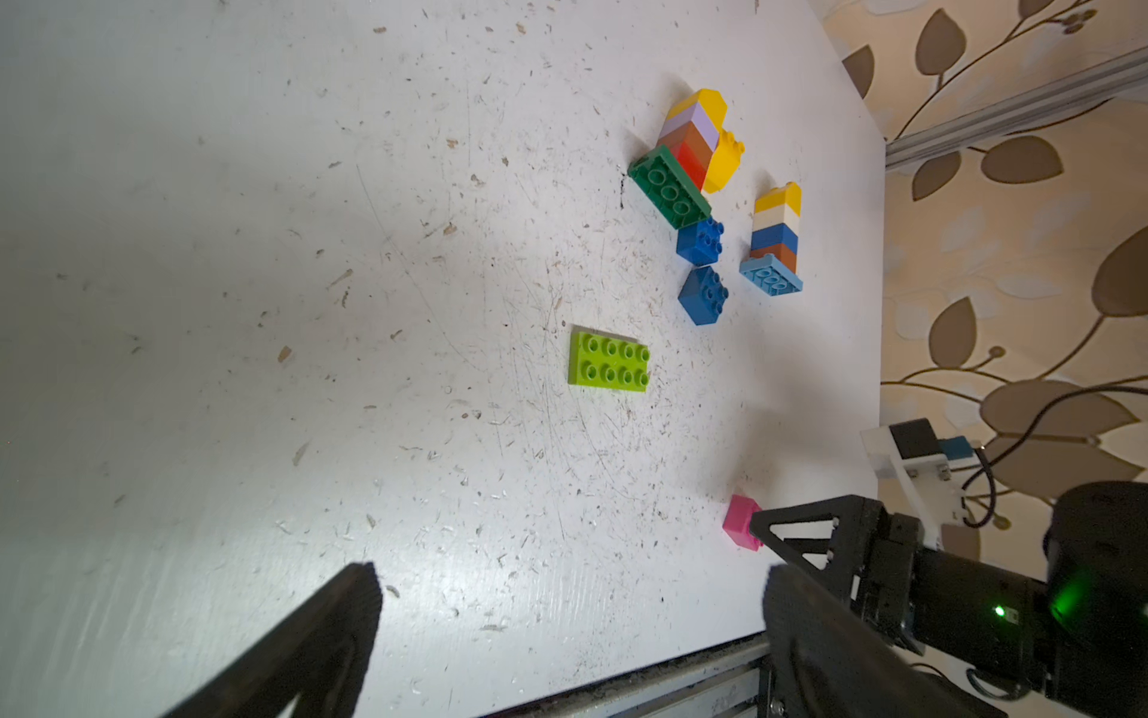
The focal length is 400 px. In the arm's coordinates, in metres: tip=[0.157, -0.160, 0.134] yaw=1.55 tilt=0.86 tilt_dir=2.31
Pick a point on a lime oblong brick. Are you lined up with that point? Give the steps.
Lime oblong brick: pixel (607, 362)
Where the gripper would land if it went straight down: (404, 490)
Offset right in the image ~ 0.122 m
Offset up in the image ~ 0.062 m
Image right, in the arm's axes = (cos(yaw), sin(yaw)) = (cos(1.55), sin(1.55)) = (0.021, 1.000)
Image up, in the arm's axes = (-sin(yaw), cos(yaw)) = (-1.000, 0.021)
Move = offset right * image right + offset up * image up = 0.122 * (0.021, 1.000) + 0.062 * (-1.000, 0.021) = (-0.059, 0.123) m
Target = tip + move = (0.157, -0.160) + (-0.059, 0.123) = (0.098, -0.037) m
Distance to move = sqrt((-0.059)**2 + 0.123**2) = 0.136 m
Lined up (within 0.02 m)? 0.136 >= 0.02, so no
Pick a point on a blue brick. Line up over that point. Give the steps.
Blue brick: pixel (703, 295)
Where the gripper would land if it went straight down: (404, 490)
Offset right in the image ~ 0.212 m
Offset up in the image ~ 0.113 m
Image right, in the arm's axes = (cos(yaw), sin(yaw)) = (cos(1.55), sin(1.55)) = (0.021, 1.000)
Image up, in the arm's axes = (-sin(yaw), cos(yaw)) = (-1.000, 0.021)
Move = offset right * image right + offset up * image up = 0.212 * (0.021, 1.000) + 0.113 * (-1.000, 0.021) = (-0.109, 0.214) m
Target = tip + move = (0.157, -0.160) + (-0.109, 0.214) = (0.048, 0.054) m
Distance to move = sqrt((-0.109)**2 + 0.214**2) = 0.240 m
Lined up already (within 0.02 m)? 0.240 >= 0.02, so no
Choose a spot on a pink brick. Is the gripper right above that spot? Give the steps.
Pink brick: pixel (743, 504)
Where the gripper would land if it went straight down: (404, 490)
Offset right in the image ~ 0.284 m
Offset up in the image ~ -0.049 m
Image right, in the arm's axes = (cos(yaw), sin(yaw)) = (cos(1.55), sin(1.55)) = (0.021, 1.000)
Image up, in the arm's axes = (-sin(yaw), cos(yaw)) = (-1.000, 0.021)
Move = offset right * image right + offset up * image up = 0.284 * (0.021, 1.000) + (-0.049) * (-1.000, 0.021) = (0.055, 0.283) m
Target = tip + move = (0.157, -0.160) + (0.055, 0.283) = (0.212, 0.123) m
Distance to move = sqrt(0.055**2 + 0.283**2) = 0.288 m
Lined up (within 0.02 m)? 0.288 >= 0.02, so no
